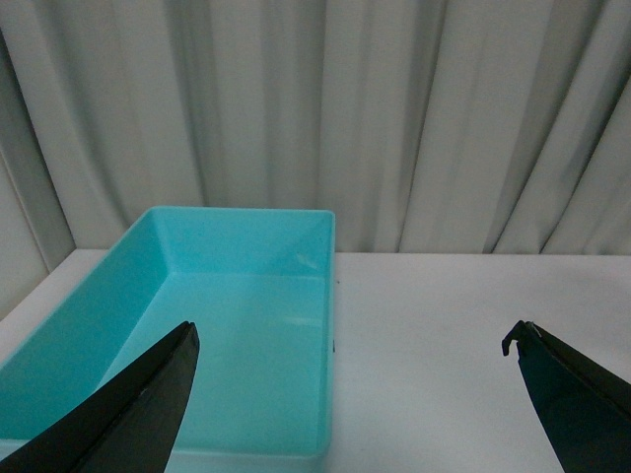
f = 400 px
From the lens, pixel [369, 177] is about 53.5 cm away.
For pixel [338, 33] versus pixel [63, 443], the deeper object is pixel [338, 33].
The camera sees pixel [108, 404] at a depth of 7.0 cm.
